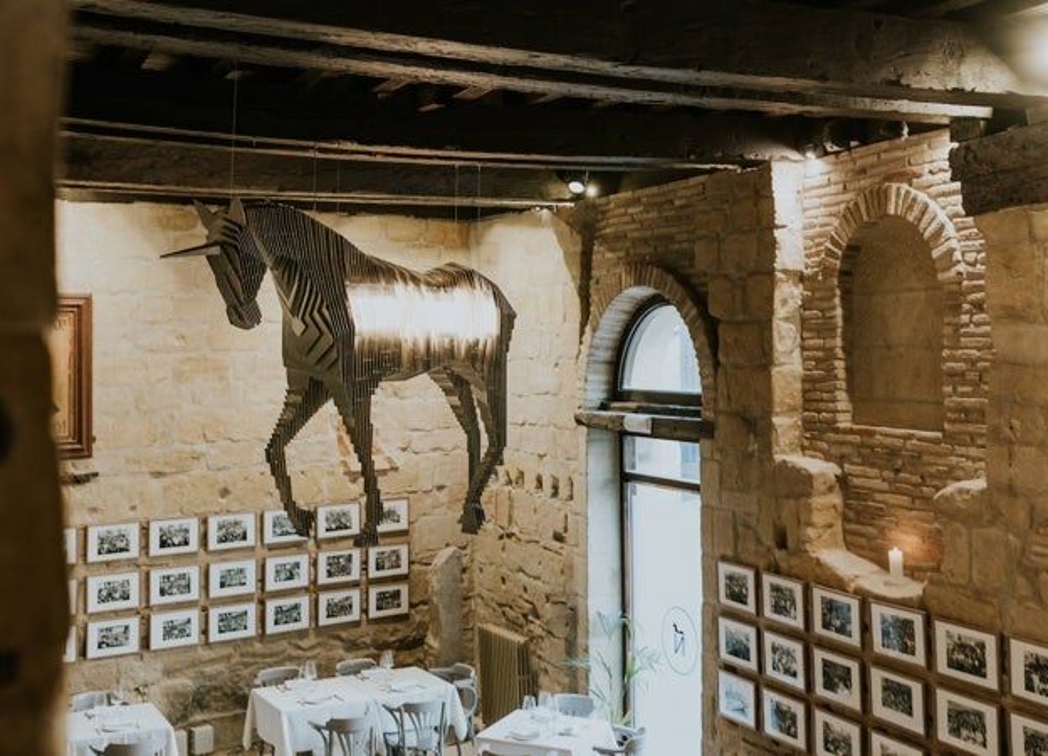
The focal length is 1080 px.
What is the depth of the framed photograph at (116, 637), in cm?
761.7
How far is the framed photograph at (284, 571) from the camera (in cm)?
825.0
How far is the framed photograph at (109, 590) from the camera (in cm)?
760.9
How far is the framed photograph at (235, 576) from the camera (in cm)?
803.9
